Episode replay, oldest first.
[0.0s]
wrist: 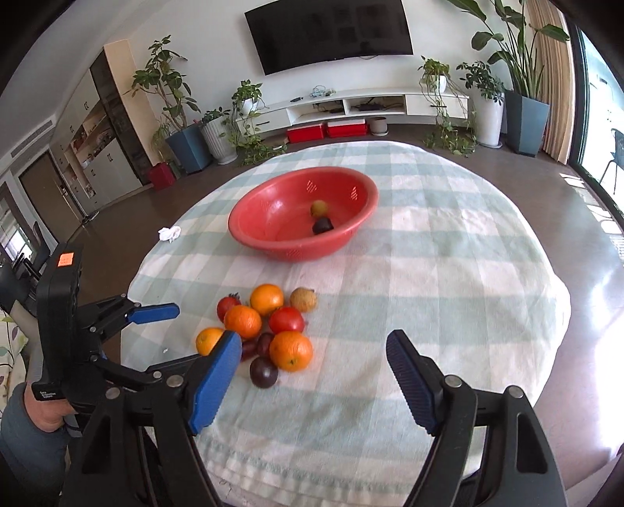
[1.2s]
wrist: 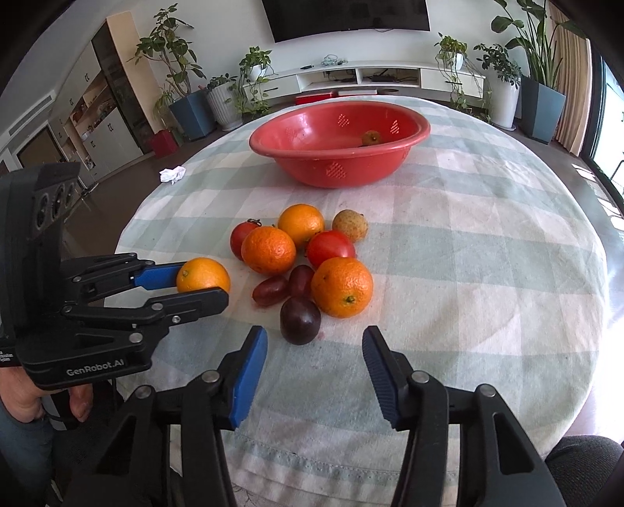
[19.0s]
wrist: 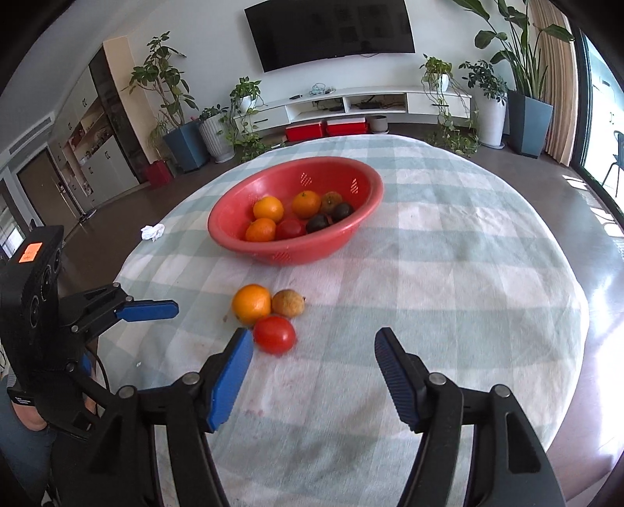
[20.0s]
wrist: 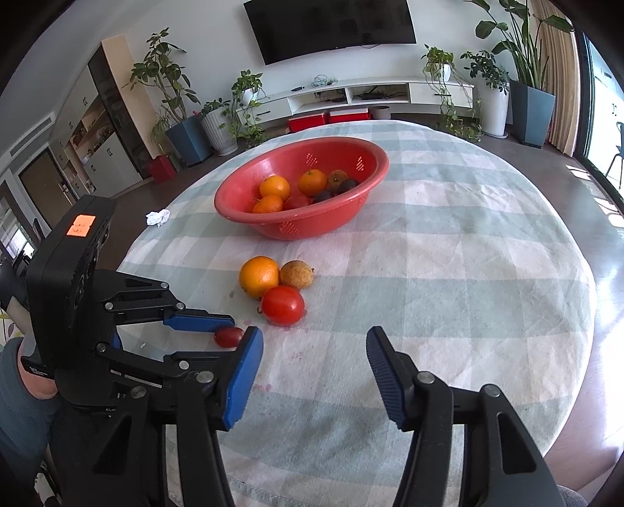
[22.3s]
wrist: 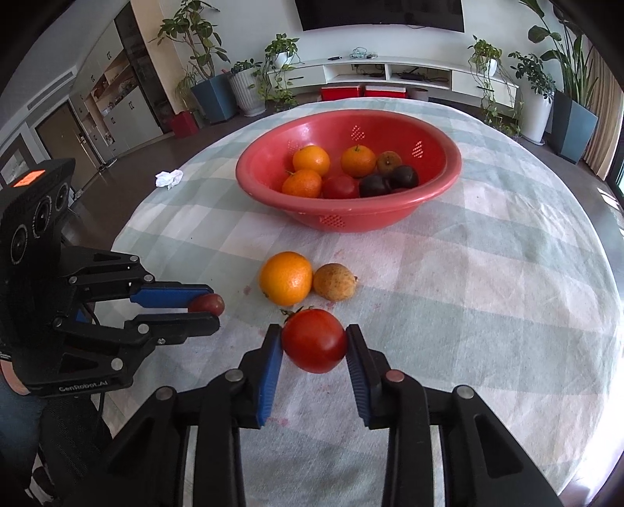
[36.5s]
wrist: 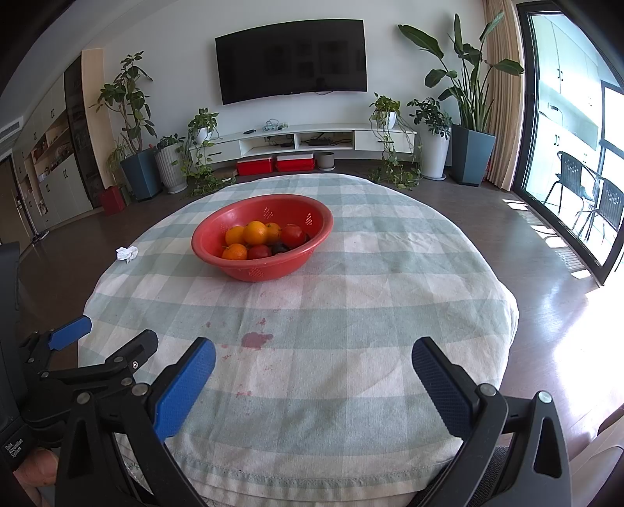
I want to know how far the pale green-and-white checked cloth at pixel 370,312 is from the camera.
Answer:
Around 0.263 metres
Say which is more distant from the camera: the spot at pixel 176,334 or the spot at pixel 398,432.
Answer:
The spot at pixel 176,334
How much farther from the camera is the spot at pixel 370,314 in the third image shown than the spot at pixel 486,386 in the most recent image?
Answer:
0.137 metres
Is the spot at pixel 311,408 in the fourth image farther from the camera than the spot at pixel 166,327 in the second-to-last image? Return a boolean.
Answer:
True
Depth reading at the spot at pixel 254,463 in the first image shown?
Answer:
Around 0.149 metres
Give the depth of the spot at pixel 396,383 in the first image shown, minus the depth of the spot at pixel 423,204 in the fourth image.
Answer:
-0.066 metres
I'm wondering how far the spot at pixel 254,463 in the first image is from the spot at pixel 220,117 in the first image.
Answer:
Around 2.526 metres
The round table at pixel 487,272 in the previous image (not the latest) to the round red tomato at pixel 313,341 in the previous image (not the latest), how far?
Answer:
Around 0.145 metres
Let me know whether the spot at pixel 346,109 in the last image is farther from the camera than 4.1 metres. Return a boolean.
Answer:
False
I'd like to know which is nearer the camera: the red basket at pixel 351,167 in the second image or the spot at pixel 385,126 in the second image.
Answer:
The red basket at pixel 351,167 in the second image
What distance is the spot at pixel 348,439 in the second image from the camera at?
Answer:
Around 0.105 metres
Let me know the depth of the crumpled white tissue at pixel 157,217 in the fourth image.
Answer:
Around 0.367 metres
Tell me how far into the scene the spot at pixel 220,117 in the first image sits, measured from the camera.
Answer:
Around 1.861 metres
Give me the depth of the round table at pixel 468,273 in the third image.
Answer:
Around 0.196 metres
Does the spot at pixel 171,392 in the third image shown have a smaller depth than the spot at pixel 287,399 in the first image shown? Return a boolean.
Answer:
True
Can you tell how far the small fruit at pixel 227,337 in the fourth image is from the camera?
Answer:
Around 0.181 metres
